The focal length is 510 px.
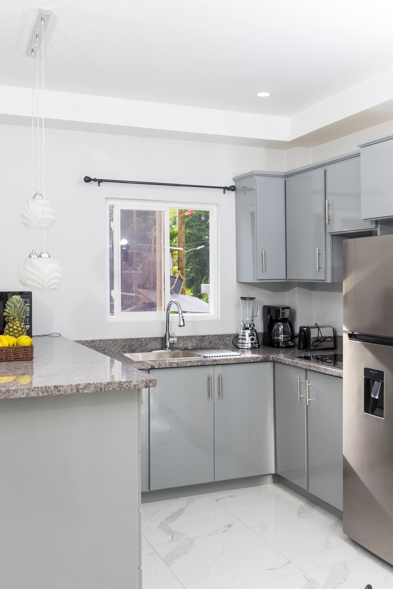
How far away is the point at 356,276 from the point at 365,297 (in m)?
0.13

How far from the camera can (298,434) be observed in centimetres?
326

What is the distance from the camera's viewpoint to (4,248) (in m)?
3.38

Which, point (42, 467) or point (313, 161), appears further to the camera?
point (313, 161)

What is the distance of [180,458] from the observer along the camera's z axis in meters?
3.29

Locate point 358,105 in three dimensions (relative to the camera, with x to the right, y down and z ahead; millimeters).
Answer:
(1011, -1181, 3195)

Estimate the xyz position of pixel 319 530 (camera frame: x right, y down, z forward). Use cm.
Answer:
(69, 133, 288)

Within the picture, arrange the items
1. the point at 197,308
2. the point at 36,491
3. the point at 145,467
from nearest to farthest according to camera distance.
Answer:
1. the point at 36,491
2. the point at 145,467
3. the point at 197,308

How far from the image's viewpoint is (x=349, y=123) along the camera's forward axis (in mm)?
3432

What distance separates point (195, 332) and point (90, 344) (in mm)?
806

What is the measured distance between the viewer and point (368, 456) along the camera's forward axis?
2512 mm

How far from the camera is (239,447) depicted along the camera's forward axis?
3459 mm

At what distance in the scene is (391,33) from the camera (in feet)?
8.27

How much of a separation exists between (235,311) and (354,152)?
152 cm

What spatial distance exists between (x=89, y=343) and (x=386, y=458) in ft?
6.82

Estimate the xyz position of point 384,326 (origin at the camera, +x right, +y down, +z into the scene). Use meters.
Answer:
(0.88, 0.15, 2.40)

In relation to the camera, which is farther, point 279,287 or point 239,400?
point 279,287

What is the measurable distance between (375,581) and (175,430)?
1.41 m

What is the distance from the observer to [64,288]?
3545 mm

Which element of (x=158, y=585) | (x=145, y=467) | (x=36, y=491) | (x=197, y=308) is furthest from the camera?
(x=197, y=308)

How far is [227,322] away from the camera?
402 cm

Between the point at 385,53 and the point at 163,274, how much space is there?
205cm

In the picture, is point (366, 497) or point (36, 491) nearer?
point (36, 491)
